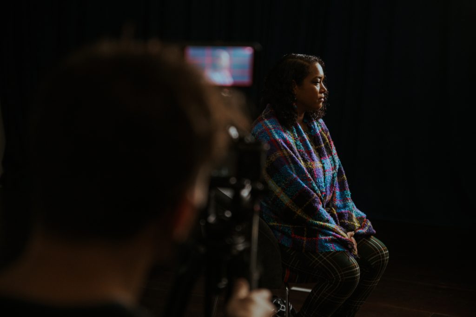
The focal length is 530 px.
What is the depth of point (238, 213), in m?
1.042
